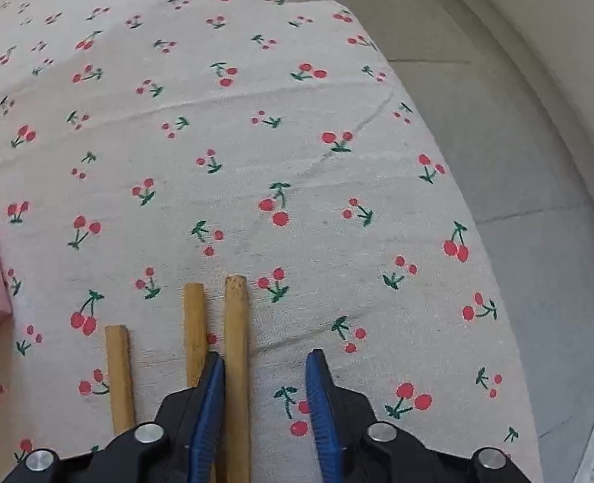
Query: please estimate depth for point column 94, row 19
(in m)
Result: Point column 94, row 19 sits about 0.172 meters away.
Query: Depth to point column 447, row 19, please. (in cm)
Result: Point column 447, row 19 sits about 60.1 centimeters away.
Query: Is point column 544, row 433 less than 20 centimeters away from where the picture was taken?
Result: No.
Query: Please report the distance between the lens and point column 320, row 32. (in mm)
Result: 182 millimeters from the camera.
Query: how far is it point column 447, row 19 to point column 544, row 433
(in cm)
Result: Around 73.8 centimeters.
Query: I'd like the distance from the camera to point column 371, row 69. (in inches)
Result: 6.8 inches, roughly.
